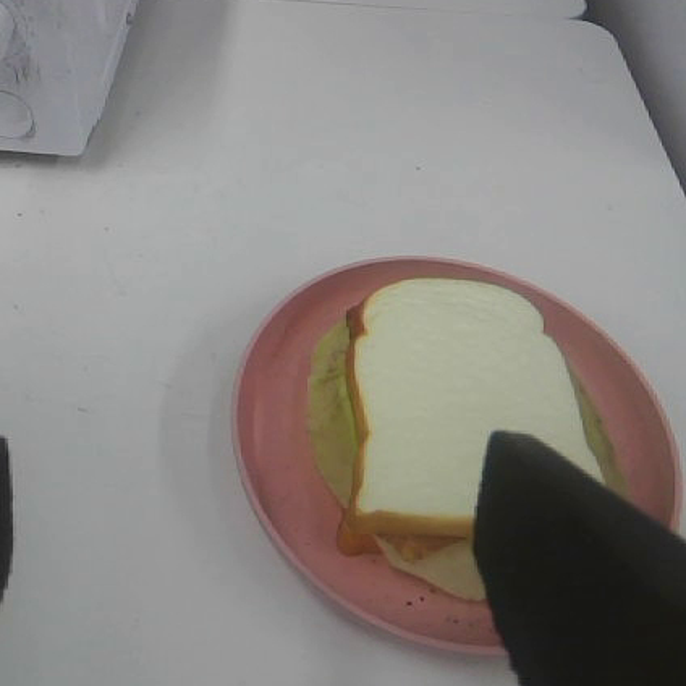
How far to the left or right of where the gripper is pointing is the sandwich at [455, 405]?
0.097 metres right

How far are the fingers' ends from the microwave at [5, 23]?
approximately 0.391 metres

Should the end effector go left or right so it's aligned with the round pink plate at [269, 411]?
right

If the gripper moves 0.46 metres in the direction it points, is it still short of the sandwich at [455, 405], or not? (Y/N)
N

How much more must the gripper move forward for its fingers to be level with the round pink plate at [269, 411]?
approximately 0.253 metres

